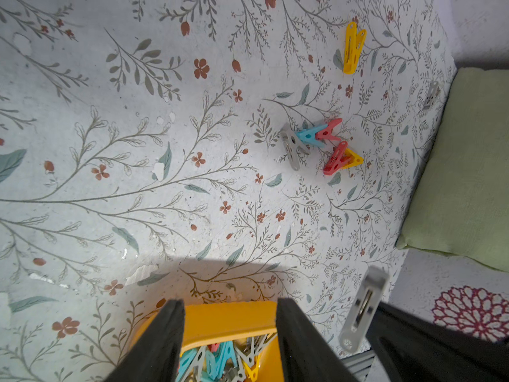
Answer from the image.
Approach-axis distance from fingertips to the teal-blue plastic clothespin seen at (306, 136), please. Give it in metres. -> 0.216 metres.
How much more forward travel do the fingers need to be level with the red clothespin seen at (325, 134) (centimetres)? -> 23.1 centimetres.
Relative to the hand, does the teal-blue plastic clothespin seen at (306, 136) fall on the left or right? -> Right.
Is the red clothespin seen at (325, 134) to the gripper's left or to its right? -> Right.
